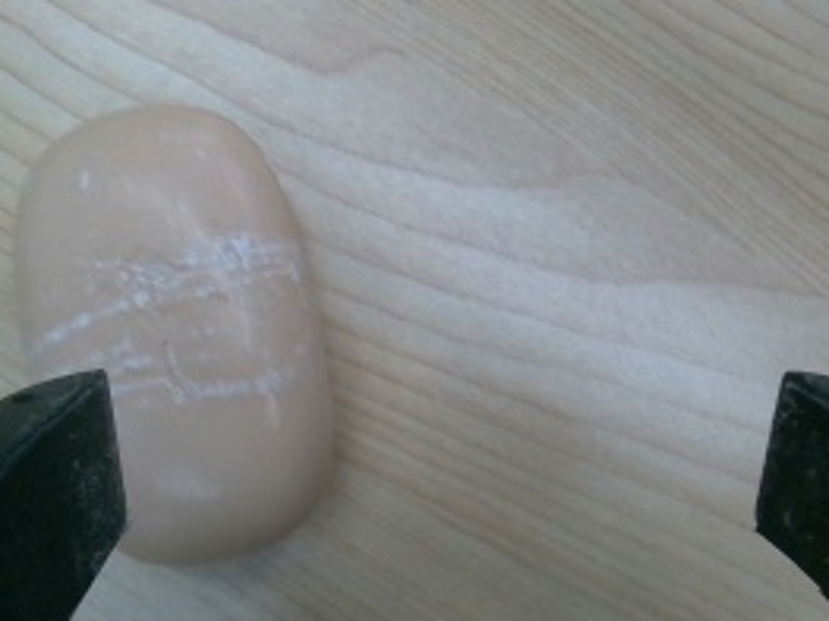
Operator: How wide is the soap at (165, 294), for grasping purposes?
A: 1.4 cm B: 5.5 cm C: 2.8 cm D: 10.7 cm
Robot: B
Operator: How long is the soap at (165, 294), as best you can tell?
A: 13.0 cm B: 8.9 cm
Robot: B
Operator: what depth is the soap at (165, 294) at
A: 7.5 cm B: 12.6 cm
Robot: B
